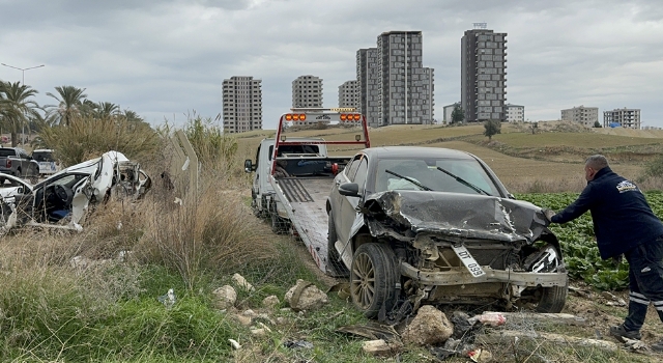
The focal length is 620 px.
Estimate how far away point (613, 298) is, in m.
7.670
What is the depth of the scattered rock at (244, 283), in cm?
717.2
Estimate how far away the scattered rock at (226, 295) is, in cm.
637.3
